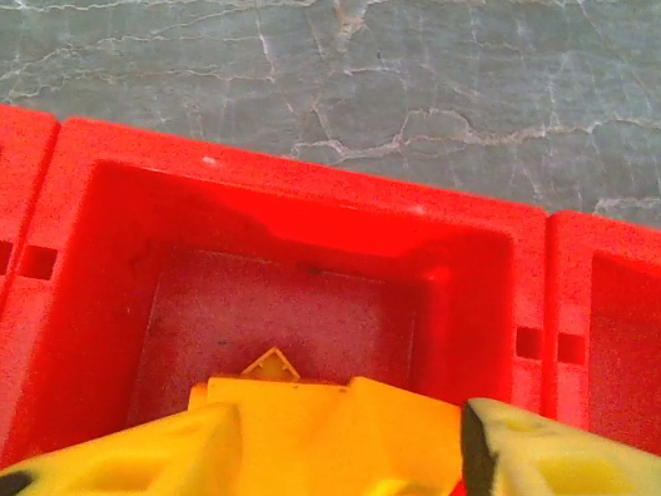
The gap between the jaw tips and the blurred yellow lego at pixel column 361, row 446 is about 1 centimetre.
